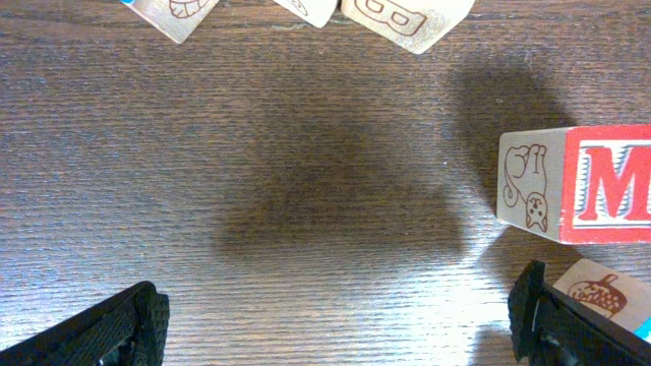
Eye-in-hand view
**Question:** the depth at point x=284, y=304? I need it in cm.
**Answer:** 11.7 cm.

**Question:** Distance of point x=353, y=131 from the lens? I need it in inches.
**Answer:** 4.4 in.

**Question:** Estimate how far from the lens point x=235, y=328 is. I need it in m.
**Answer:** 0.118 m.

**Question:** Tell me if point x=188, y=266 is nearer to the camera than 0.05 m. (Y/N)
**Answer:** N.

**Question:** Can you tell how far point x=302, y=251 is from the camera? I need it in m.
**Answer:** 0.115 m.

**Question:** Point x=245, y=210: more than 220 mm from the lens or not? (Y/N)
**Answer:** N.

